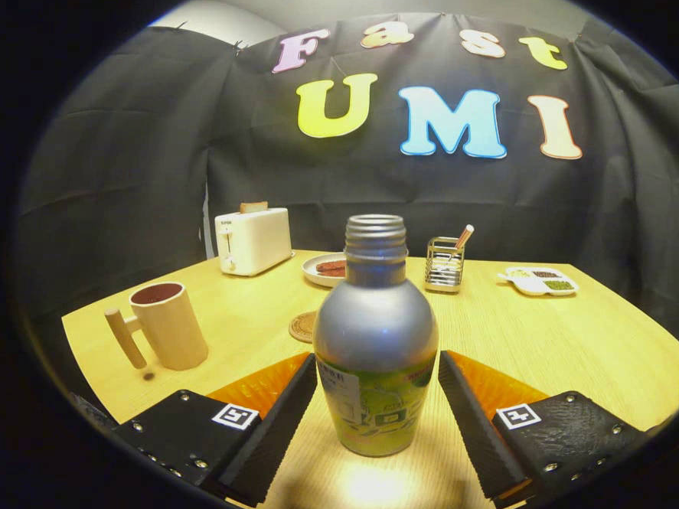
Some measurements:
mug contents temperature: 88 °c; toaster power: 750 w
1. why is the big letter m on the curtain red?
the big letter m is actually blue, not red.
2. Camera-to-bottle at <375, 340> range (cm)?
9.5 centimetres
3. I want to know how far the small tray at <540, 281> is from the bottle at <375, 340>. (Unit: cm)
48.8 centimetres
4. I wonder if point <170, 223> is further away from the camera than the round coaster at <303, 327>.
yes
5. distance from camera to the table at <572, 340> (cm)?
20.5 centimetres
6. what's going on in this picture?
a gripper is positioned around an open silver and green bottle on a wooden table, with a mug, a toaster and some dishes behind it and colourful letters on a black curtain.
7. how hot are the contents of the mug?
the contents of the mug are at 88 °c.
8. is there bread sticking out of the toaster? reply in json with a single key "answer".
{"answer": "yes"}
